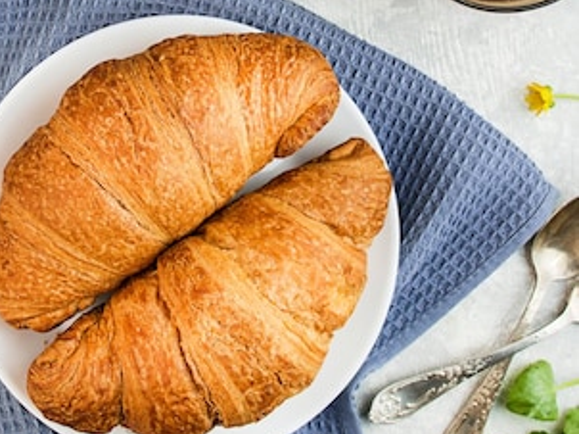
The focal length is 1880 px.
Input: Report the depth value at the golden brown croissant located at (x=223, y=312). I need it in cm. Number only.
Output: 70
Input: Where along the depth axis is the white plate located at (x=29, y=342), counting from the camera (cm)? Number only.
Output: 75
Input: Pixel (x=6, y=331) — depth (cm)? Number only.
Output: 75
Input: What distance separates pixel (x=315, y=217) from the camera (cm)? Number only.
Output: 72
